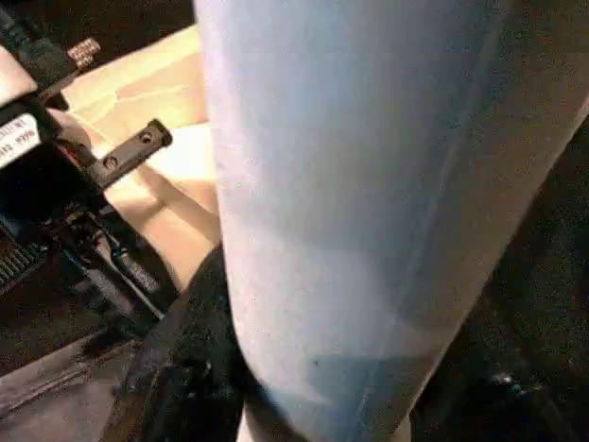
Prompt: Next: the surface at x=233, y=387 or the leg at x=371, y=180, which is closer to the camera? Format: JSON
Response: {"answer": "leg at x=371, y=180"}

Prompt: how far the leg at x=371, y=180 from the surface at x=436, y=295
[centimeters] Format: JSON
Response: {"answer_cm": 2.3}

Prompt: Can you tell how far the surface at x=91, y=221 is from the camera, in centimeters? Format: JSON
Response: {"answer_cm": 18.7}

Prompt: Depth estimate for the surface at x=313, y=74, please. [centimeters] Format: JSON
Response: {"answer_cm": 3.8}

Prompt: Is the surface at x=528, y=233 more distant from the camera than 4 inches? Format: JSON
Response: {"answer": true}

